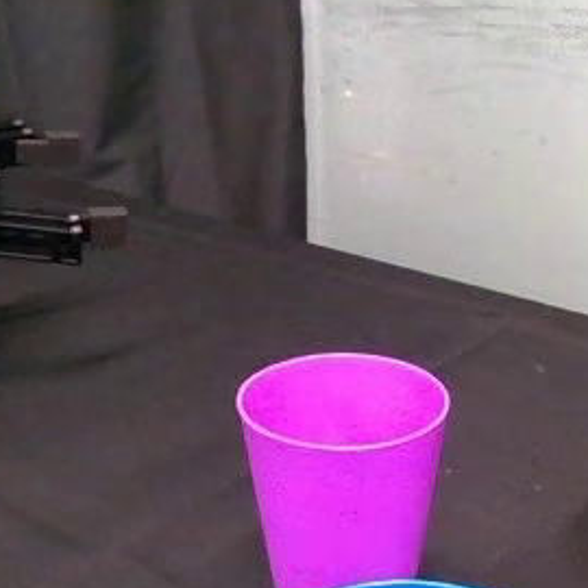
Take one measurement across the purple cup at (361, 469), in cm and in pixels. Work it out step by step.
Real size ≈ 5.5 cm
Endpoints: (254, 492), (438, 454)
Size in the image = sqrt((438 - 254)^2 + (492 - 454)^2) = 188 px
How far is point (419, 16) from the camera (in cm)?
86.7
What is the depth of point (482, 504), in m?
0.354
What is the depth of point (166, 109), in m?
0.931
